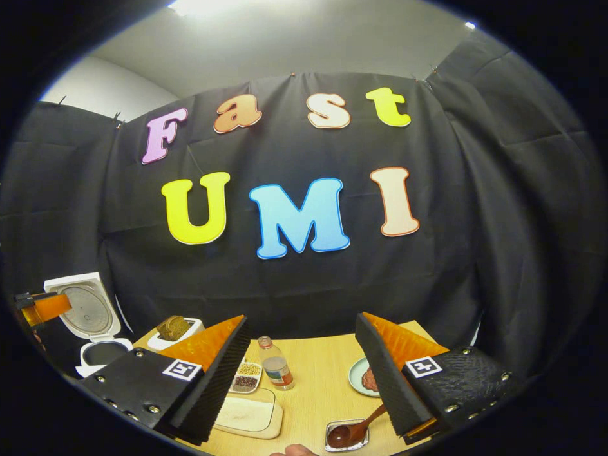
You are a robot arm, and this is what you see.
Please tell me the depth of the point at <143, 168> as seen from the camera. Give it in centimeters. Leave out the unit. 74.3
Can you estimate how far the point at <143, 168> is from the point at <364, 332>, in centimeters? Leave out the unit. 111.1
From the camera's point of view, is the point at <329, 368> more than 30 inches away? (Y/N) N
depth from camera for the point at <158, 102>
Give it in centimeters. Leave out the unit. 75.2
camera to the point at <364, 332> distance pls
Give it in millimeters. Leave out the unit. 118
